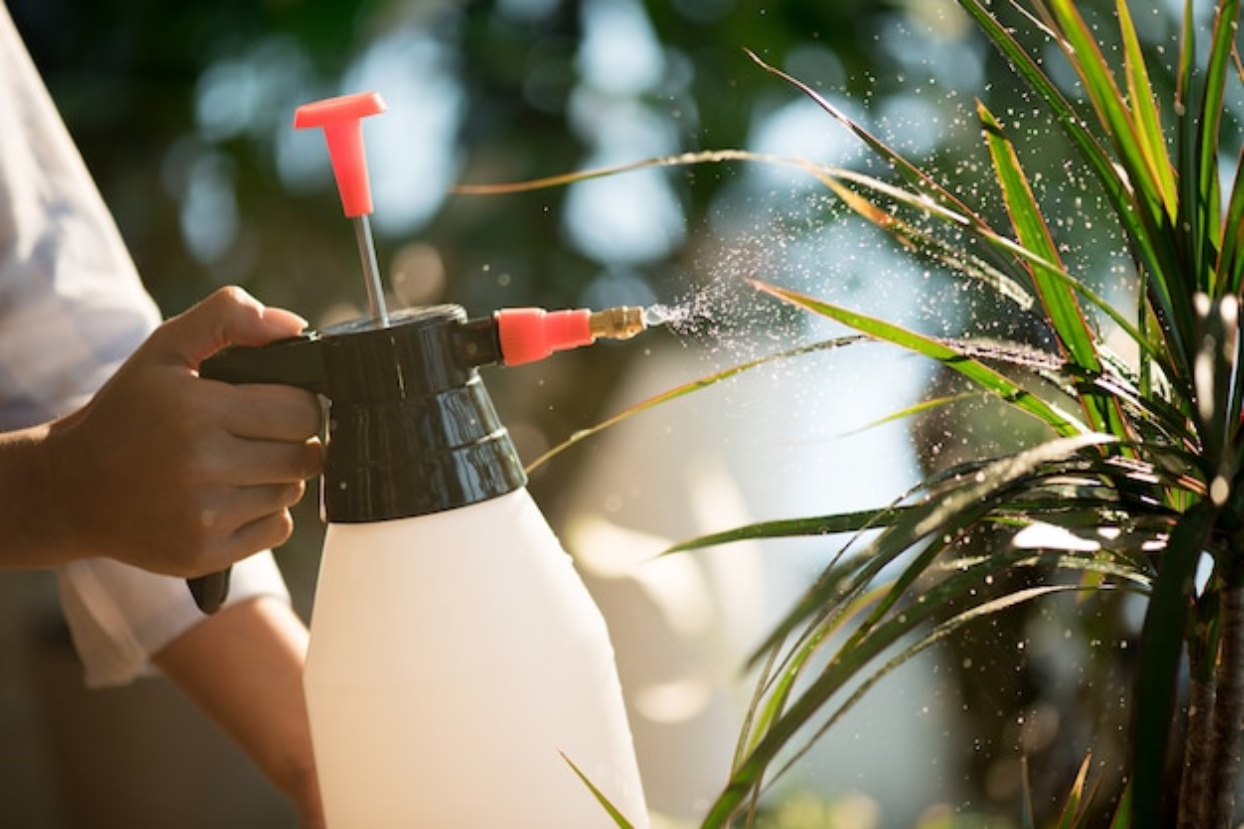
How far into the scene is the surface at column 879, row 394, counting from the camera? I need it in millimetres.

1047 mm.

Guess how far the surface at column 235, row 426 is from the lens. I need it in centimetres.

76.2 cm.

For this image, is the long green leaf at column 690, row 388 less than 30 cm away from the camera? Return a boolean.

False

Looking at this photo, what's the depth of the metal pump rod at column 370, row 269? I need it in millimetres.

761 mm.

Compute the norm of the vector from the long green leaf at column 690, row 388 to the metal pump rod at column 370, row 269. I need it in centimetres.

12.2 cm.

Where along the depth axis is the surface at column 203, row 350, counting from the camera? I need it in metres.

0.781 m.

